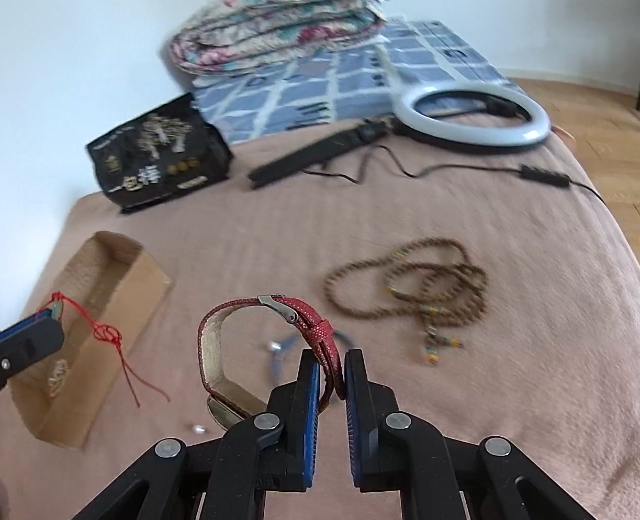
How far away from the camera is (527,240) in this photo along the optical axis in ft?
0.892

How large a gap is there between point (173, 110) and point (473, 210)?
1.372ft

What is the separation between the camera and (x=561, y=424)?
164 millimetres

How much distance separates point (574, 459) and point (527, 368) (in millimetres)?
86

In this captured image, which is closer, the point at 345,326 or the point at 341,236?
the point at 345,326

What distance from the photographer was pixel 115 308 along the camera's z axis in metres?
0.283

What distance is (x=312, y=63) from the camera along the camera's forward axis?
2.774ft

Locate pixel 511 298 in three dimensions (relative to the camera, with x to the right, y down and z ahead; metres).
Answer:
(0.164, 0.031, 0.241)

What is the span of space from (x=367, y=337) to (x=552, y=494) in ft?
0.709

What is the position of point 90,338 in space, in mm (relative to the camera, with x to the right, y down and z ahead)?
(-230, 75, 255)

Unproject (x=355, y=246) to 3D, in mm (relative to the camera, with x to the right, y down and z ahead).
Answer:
(35, -14, 324)

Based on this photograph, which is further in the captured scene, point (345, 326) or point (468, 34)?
point (468, 34)

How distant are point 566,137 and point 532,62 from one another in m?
1.269

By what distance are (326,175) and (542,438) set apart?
0.378 m

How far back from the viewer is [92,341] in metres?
0.256

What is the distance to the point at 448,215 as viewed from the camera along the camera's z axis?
319 millimetres

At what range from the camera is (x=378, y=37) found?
2.918 ft

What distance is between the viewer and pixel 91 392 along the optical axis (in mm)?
258

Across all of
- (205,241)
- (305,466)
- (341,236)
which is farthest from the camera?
(205,241)

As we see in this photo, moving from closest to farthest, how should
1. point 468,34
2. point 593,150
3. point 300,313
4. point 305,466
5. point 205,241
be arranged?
point 305,466
point 300,313
point 205,241
point 593,150
point 468,34

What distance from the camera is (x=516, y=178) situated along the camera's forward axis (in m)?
0.330

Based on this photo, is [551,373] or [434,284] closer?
[551,373]

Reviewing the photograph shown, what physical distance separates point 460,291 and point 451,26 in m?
1.461
